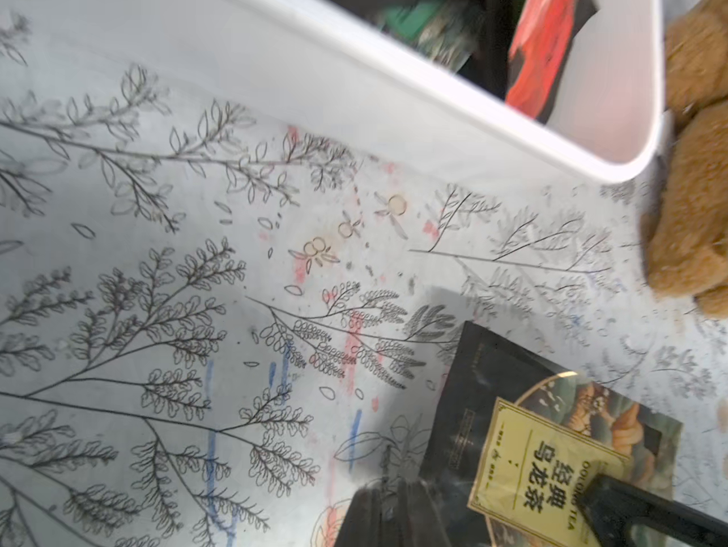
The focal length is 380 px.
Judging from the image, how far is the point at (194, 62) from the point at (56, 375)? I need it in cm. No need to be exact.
Roughly 8 centimetres.
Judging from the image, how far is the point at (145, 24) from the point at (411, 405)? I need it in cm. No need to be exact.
Roughly 14 centimetres.
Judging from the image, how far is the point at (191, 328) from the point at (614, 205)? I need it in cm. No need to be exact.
Roughly 27 centimetres.
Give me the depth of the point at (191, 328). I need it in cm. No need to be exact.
That's 12 centimetres.
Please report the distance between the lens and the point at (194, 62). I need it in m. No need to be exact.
It's 0.10 metres away.
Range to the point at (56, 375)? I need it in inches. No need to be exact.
4 inches or so.
